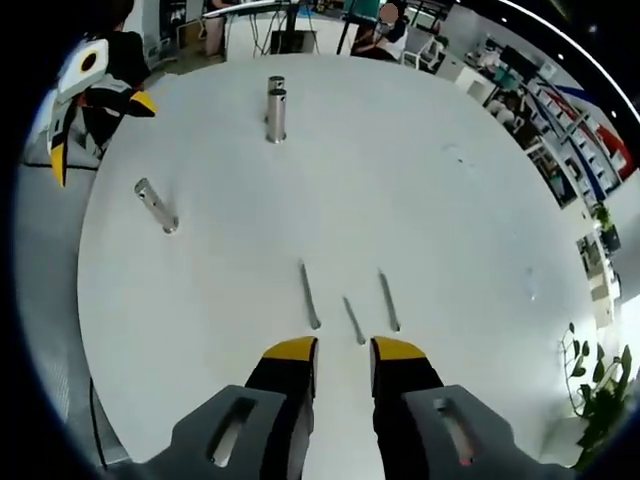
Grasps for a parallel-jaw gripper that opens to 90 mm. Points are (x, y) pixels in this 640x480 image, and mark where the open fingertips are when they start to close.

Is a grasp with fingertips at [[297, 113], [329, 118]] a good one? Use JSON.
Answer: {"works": false, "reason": "misses"}

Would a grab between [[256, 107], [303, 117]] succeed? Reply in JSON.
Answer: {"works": true}

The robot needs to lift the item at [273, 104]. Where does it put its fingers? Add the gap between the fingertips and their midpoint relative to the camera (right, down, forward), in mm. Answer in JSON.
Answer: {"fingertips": [[261, 113], [291, 115]], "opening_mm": 34, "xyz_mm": [-62, -143, 196]}

